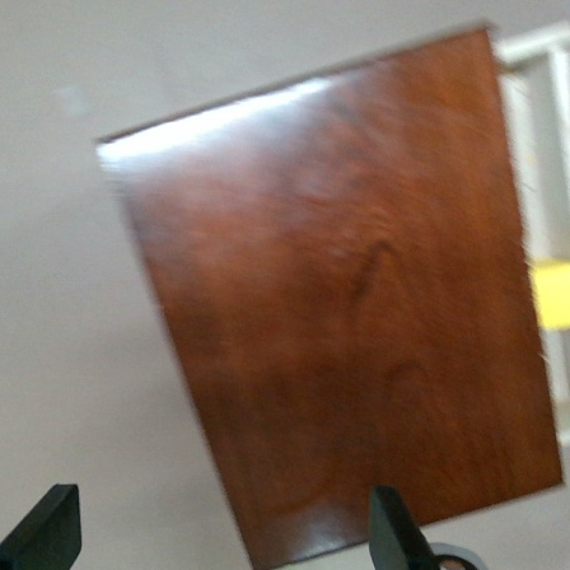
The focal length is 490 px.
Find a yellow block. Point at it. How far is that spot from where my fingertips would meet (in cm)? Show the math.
Where the fingertips would meet: pixel (224, 497), depth ≈ 16.4 cm
Yellow block: pixel (559, 280), depth ≈ 41.9 cm
Forward = object depth - fingertip depth = 41.9 - 16.4 = 25.5 cm
Right of the fingertips ≈ 27.0 cm
Down from the fingertips ≈ -8.8 cm
Total distance = √(forward² + right² + down²) = √(25.5² + 27.0² + (-8.8)²) = 38.2 cm
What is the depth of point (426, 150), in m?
0.319
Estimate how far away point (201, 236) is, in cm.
32.6
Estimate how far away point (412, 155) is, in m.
0.319
